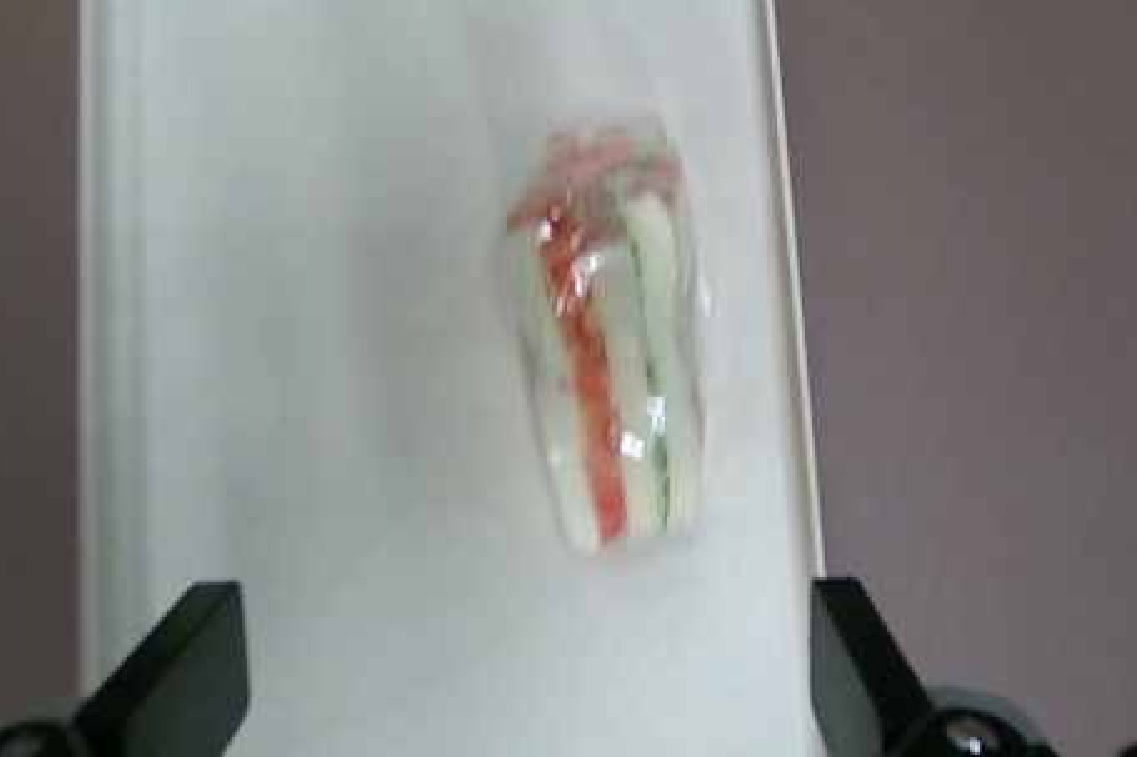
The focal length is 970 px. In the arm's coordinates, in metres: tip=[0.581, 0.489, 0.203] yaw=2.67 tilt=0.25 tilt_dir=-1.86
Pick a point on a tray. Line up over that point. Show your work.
Tray: at (333, 51)
Spot straight below the gripper: (602, 466)
Error right in the image ≈ -0.104 m
Error up in the image ≈ 0.162 m
Image right, in the arm's axes = (cos(yaw), sin(yaw)) = (cos(2.67), sin(2.67)) = (-0.891, 0.454)
Image up, in the arm's axes = (-sin(yaw), cos(yaw)) = (-0.454, -0.891)
Move = error right × image right + error up × image up = -0.104 × (-0.891, 0.454) + 0.162 × (-0.454, -0.891) = (0.019, -0.192) m
Target = tip + move = (0.581, 0.489) + (0.019, -0.192) = (0.600, 0.297) m
Distance to move = √(0.019² + (-0.192)²) = 0.193 m
Lined up to begin with (within 0.02 m)? 0.193 ≥ 0.02, so no
